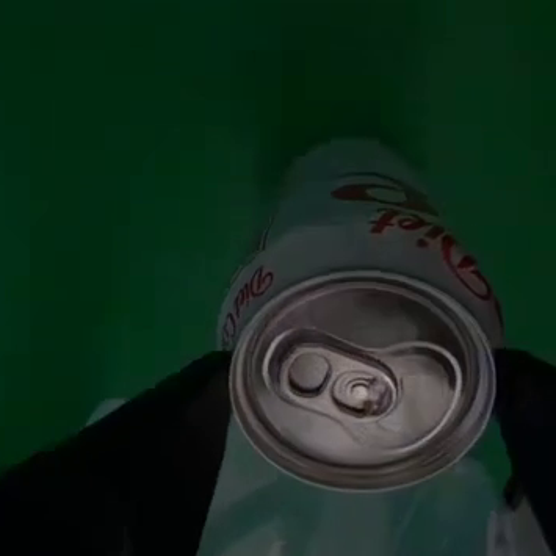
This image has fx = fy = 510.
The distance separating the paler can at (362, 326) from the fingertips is 1.5cm.
